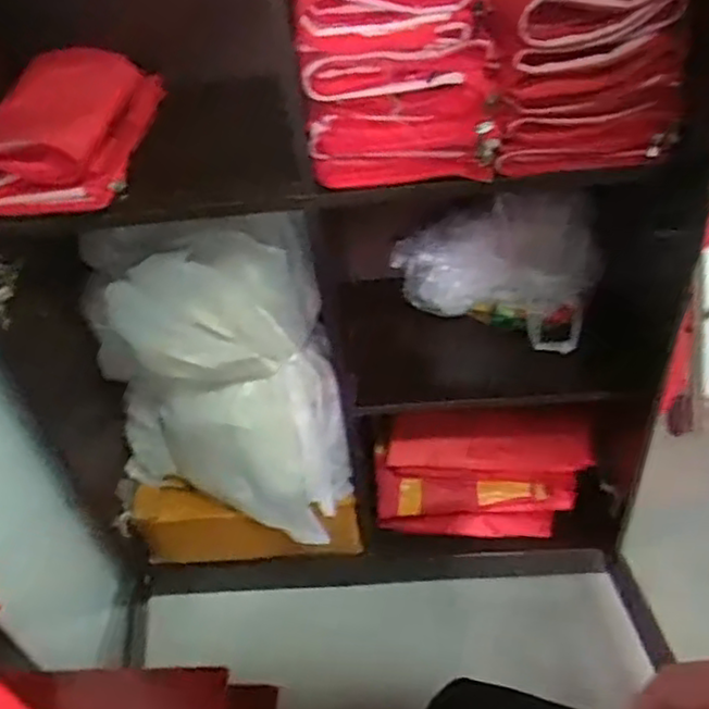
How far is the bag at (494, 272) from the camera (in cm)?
109.3
